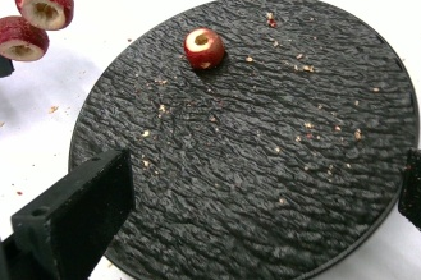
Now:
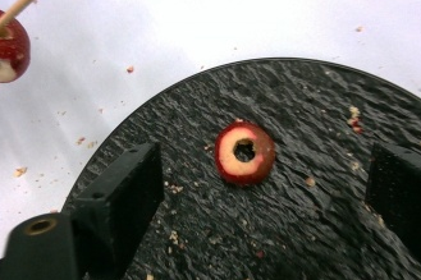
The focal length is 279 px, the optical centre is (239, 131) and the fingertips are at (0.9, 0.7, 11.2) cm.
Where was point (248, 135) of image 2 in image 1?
[203, 30]
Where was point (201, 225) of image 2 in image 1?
[181, 98]
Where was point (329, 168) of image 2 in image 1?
[260, 49]
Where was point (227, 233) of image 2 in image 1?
[198, 99]
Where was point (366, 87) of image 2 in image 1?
[274, 1]
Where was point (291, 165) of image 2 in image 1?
[236, 53]
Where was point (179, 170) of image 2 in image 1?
[164, 70]
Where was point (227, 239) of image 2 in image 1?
[198, 102]
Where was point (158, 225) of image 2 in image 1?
[151, 104]
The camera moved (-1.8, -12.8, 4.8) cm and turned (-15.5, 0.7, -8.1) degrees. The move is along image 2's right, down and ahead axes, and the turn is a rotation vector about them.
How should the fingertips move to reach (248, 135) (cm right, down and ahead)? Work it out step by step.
Match in image 1: (203, 30)
Lens distortion: small
Without the rotation = (203, 30) rotated by (15.5, -0.7, 8.1) degrees = (216, -73)
Shift in y = -73 - 135 = -208 px
Pixels from centre = -73 - 131 = -204 px
Depth = (focal length * move down - pixels from centre * move ahead) / shift = (279 * (-12.8) - (-204) * 4.8) / (-208) = (-3571.2 - (-979.2)) / (-208) = -2592 / (-208) = 12.5 cm
Right of the camera = (x - centre x) * depth / focal length = (248 - 239) * 12.5 / 279 = 0.4 cm
Down from the camera = (y - centre y) * depth / focal length = (135 - 131) * 12.5 / 279 = 0.2 cm
From the fingertips = (right, down, depth) - fingertips = (0.4, 0.2, 12.5) - (0.9, 0.7, 11.2) = (-0.5, -0.5, 1.3) cm
Between the fingers? maybe
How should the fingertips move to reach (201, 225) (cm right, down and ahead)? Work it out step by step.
Match in image 1: (181, 98)
Lens distortion: small
Without the rotation = (181, 98) rotated by (15.5, -0.7, 8.1) degrees = (184, 8)
Shift in y = 8 - 225 = -217 px
Pixels from centre = 8 - 131 = -123 px
Depth = (focal length * move down - pixels from centre * move ahead) / shift = (279 * (-12.8) - (-123) * 4.8) / (-217) = (-3571.2 - (-590.4)) / (-217) = -2980.8 / (-217) = 13.7 cm
Right of the camera = (x - centre x) * depth / focal length = (201 - 239) * 13.7 / 279 = -1.9 cm
Down from the camera = (y - centre y) * depth / focal length = (225 - 131) * 13.7 / 279 = 4.6 cm
From the fingertips = (right, down, depth) - fingertips = (-1.9, 4.6, 13.7) - (0.9, 0.7, 11.2) = (-2.8, 3.9, 2.5) cm
Between the fingers? no
